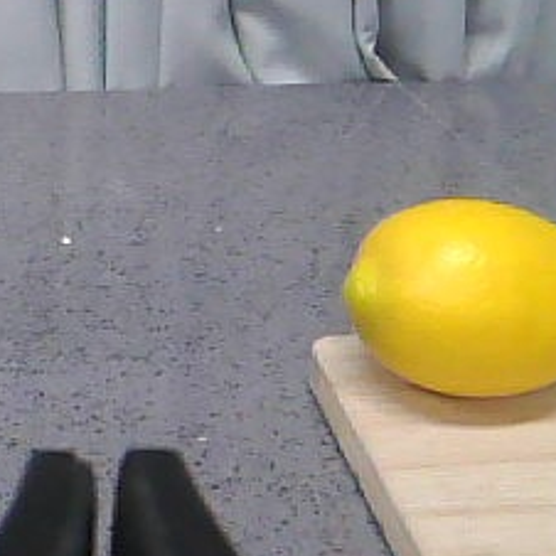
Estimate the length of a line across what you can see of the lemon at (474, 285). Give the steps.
Actual span ≈ 6.1 cm
Endpoints: (474, 200), (474, 394)
Span in pixels = 394 - 200 = 194 px
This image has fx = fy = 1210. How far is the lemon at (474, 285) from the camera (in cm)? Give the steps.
Depth = focal length × actual span / span in pixels = 1210 × 6.1 / 194 = 38.0 cm
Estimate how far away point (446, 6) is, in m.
0.734
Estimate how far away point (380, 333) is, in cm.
38.5
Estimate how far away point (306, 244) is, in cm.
55.0
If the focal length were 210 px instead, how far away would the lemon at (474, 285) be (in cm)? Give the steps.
Depth = focal length × actual span / span in pixels = 210 × 6.1 / 194 = 6.6 cm
